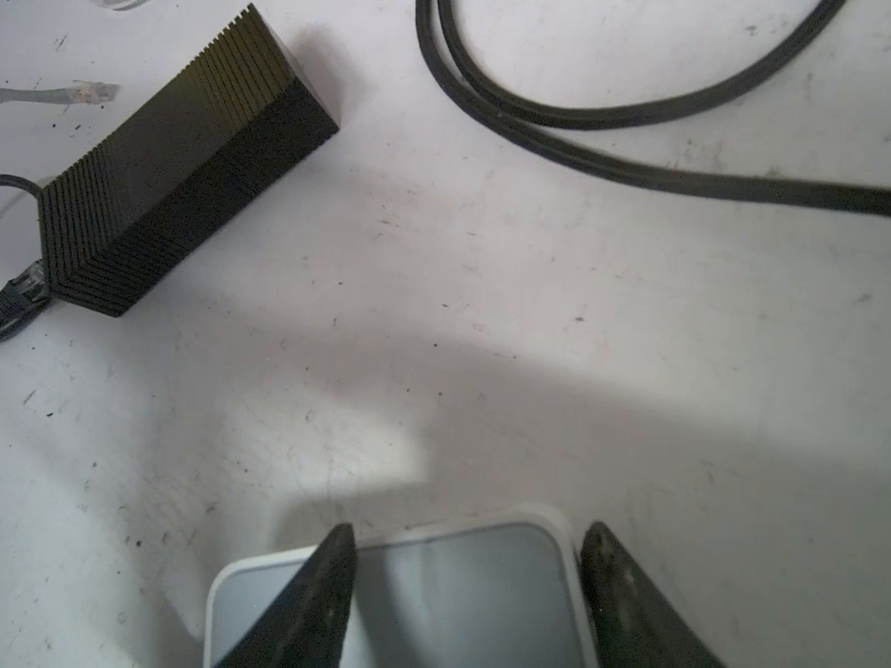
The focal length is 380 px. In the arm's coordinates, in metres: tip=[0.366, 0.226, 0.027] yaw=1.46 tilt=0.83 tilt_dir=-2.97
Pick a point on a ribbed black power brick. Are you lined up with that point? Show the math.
Ribbed black power brick: pixel (180, 167)
Spot straight below the gripper: (485, 530)
Offset right in the picture ≈ -0.124 m
Offset up in the picture ≈ 0.129 m
Picture right, in the arm's axes = (cos(yaw), sin(yaw)) = (cos(1.46), sin(1.46)) = (0.111, 0.994)
Picture up, in the arm's axes = (-sin(yaw), cos(yaw)) = (-0.994, 0.111)
Move = offset right × picture right + offset up × picture up = -0.124 × (0.111, 0.994) + 0.129 × (-0.994, 0.111) = (-0.142, -0.109) m
Goal = tip + move = (0.366, 0.226) + (-0.142, -0.109) = (0.224, 0.117) m
Length of the move = √((-0.142)² + (-0.109)²) = 0.179 m
Lined up (within 0.02 m)? 0.179 ≥ 0.02, so no
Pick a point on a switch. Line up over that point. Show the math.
Switch: pixel (459, 596)
Spot straight below the gripper: (485, 530)
Offset right in the picture ≈ -0.001 m
Offset up in the picture ≈ -0.010 m
Picture right, in the arm's axes = (cos(yaw), sin(yaw)) = (cos(1.46), sin(1.46)) = (0.111, 0.994)
Picture up, in the arm's axes = (-sin(yaw), cos(yaw)) = (-0.994, 0.111)
Move = offset right × picture right + offset up × picture up = -0.001 × (0.111, 0.994) + (-0.010) × (-0.994, 0.111) = (0.010, -0.002) m
Goal = tip + move = (0.366, 0.226) + (0.010, -0.002) = (0.376, 0.224) m
Length of the move = √(0.010² + (-0.002)²) = 0.010 m
Lined up before the move (within 0.02 m)? 0.010 < 0.02, so yes
